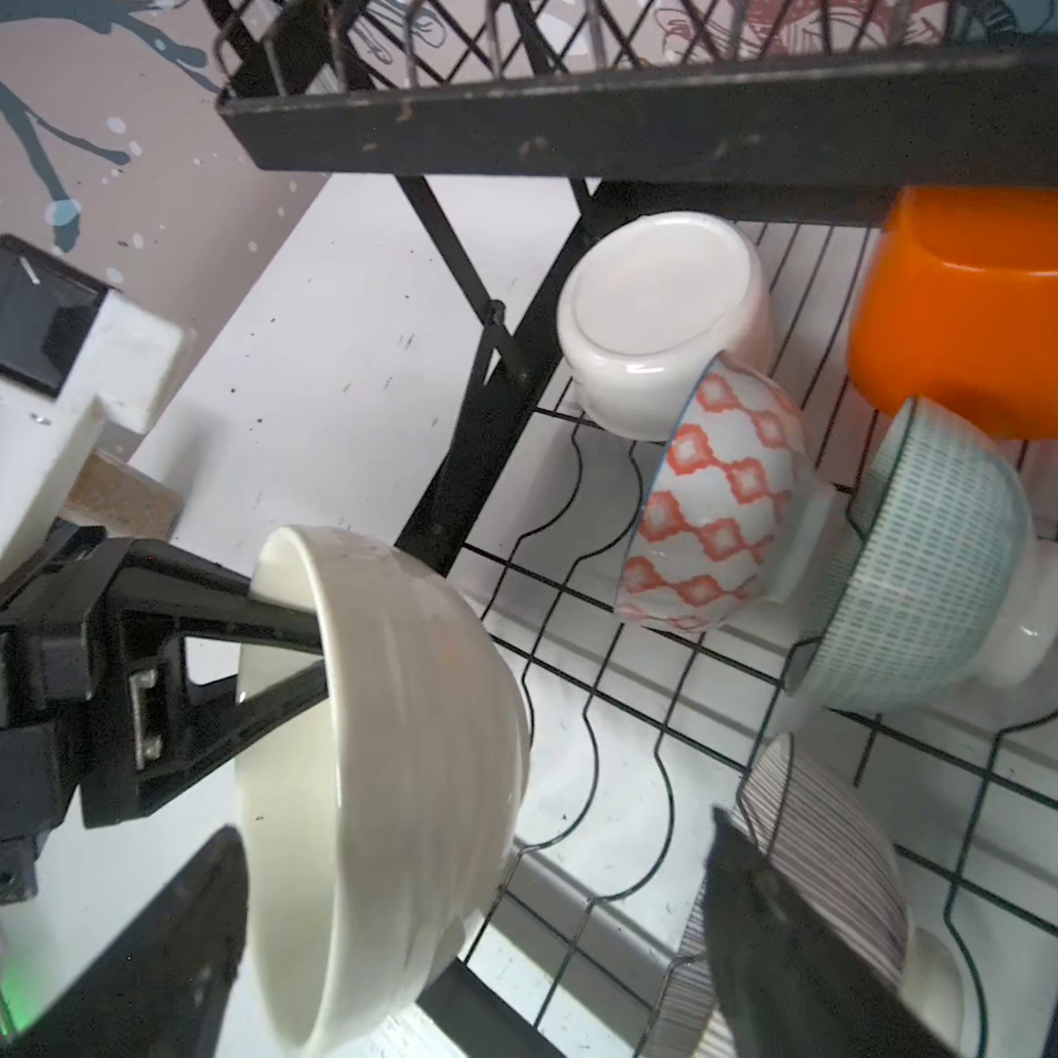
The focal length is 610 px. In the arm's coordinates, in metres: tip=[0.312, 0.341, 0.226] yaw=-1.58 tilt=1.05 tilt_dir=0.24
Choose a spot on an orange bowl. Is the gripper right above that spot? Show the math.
Orange bowl: pixel (1024, 290)
Where the gripper would land: (661, 877)
Gap right in the picture ≈ 0.163 m
Gap up in the picture ≈ 0.164 m
Picture right, in the arm's axes = (cos(yaw), sin(yaw)) = (cos(-1.58), sin(-1.58)) = (-0.009, -1.000)
Picture up, in the arm's axes = (-sin(yaw), cos(yaw)) = (1.000, -0.009)
Move = gap right · picture right + gap up · picture up = 0.163 · (-0.009, -1.000) + 0.164 · (1.000, -0.009) = (0.163, -0.164) m
Goal = tip + move = (0.312, 0.341) + (0.163, -0.164) = (0.475, 0.177) m
Distance to move = √(0.163² + (-0.164)²) = 0.231 m
Lined up (within 0.02 m)? 0.231 ≥ 0.02, so no
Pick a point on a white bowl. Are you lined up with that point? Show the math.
White bowl: pixel (382, 790)
Where the gripper would land: (661, 877)
Gap right in the picture ≈ -0.028 m
Gap up in the picture ≈ 0.013 m
Picture right, in the arm's axes = (cos(yaw), sin(yaw)) = (cos(-1.58), sin(-1.58)) = (-0.009, -1.000)
Picture up, in the arm's axes = (-sin(yaw), cos(yaw)) = (1.000, -0.009)
Move = gap right · picture right + gap up · picture up = -0.028 · (-0.009, -1.000) + 0.013 · (1.000, -0.009) = (0.013, 0.028) m
Goal = tip + move = (0.312, 0.341) + (0.013, 0.028) = (0.325, 0.369) m
Distance to move = √(0.013² + 0.028²) = 0.031 m
Lined up (within 0.02 m)? 0.031 ≥ 0.02, so no
